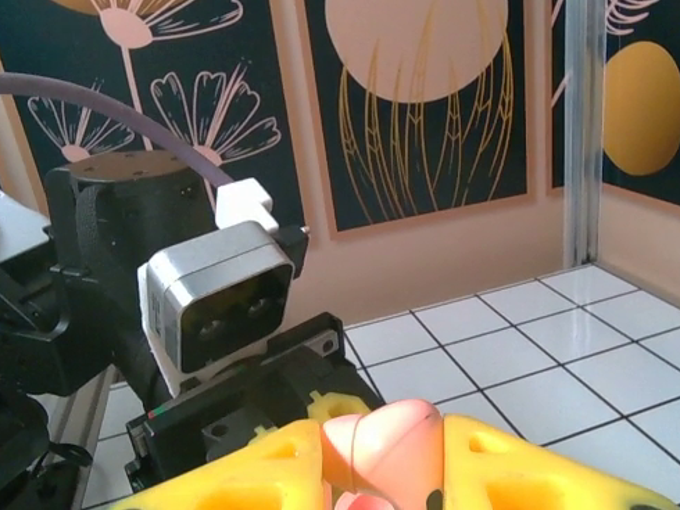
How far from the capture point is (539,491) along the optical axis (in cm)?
6.8

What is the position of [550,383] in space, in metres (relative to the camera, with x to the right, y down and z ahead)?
(0.223, 0.136, 0.570)

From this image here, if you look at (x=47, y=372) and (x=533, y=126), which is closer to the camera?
(x=47, y=372)

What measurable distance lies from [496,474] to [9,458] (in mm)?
438

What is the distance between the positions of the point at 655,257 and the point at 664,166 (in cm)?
13.1

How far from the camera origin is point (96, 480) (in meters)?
0.535

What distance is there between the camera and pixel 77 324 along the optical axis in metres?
0.275

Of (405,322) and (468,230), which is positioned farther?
(468,230)

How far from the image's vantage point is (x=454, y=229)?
82.5 cm

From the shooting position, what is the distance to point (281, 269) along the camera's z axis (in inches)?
7.11

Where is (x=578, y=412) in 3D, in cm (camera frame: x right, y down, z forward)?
(23.1, 15.3, 52.0)

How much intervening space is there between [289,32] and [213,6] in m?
0.094

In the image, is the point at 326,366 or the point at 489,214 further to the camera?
the point at 489,214

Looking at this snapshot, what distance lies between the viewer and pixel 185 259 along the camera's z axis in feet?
0.557

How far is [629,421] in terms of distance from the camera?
0.498 m

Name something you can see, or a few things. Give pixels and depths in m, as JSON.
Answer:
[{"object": "pale pink earbud", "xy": [405, 445], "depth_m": 0.081}]

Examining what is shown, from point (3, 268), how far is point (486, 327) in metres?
0.547

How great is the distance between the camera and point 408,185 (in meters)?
0.787
